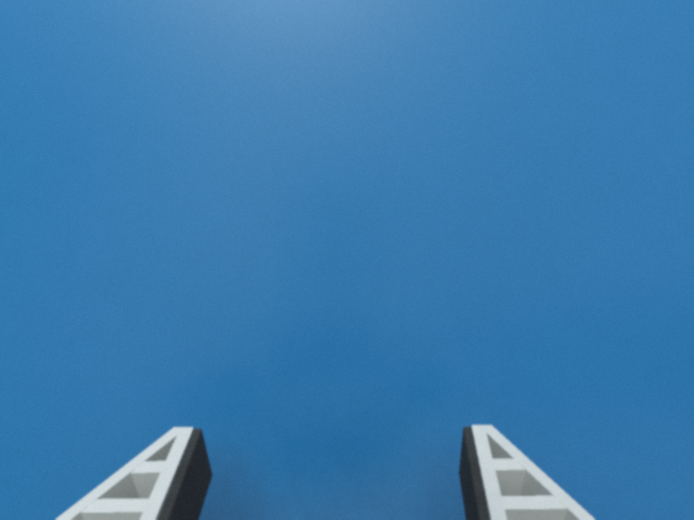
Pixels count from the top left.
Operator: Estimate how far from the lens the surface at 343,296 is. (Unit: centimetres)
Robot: That's 13.3 centimetres.
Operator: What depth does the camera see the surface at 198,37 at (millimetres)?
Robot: It's 127 millimetres away.
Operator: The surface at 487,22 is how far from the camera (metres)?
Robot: The depth is 0.127 metres.
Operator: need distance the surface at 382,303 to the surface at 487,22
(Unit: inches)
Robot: Just about 2.8 inches.
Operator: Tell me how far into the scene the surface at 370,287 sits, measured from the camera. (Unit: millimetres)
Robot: The camera is 132 millimetres from the surface at 370,287.
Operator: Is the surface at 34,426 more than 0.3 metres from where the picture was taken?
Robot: no
